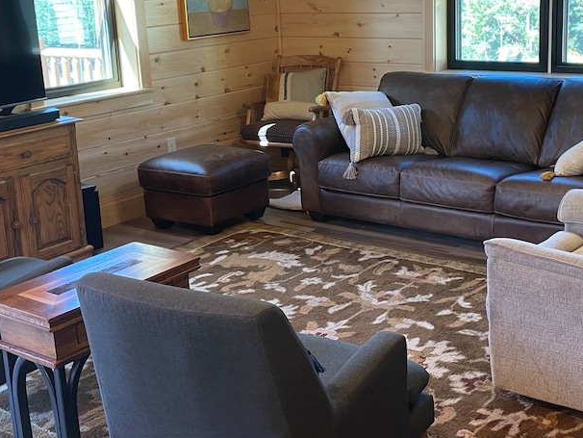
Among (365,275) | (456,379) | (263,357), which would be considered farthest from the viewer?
(365,275)

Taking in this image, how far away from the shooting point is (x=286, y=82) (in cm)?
626

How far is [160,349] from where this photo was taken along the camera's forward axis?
2015mm

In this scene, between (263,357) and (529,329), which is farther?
(529,329)

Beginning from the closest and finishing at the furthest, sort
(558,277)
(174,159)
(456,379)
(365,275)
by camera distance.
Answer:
(558,277) → (456,379) → (365,275) → (174,159)

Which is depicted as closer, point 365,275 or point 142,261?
point 142,261

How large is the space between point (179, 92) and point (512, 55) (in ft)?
7.57

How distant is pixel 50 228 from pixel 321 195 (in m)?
1.63

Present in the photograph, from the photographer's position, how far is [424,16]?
5742 mm

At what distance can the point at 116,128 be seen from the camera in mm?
5527

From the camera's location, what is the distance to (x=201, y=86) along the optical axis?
6066 mm

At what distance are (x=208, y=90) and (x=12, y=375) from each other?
365 cm

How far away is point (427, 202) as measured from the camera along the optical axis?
4.84 m

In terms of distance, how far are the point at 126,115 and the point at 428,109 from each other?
1.97 meters

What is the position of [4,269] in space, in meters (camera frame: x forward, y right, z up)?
(3.54, -1.18, -0.20)

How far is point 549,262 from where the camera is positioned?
9.31 ft

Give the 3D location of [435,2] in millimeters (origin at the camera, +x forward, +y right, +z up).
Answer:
(5699, 988, 1486)

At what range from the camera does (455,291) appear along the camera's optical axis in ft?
13.7

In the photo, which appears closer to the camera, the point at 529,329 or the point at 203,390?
the point at 203,390

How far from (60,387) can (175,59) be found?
11.7ft

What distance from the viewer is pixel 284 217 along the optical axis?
558cm

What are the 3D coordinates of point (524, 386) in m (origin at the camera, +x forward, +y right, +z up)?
(3.06, 0.85, -0.60)

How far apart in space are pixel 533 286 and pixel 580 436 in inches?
21.0
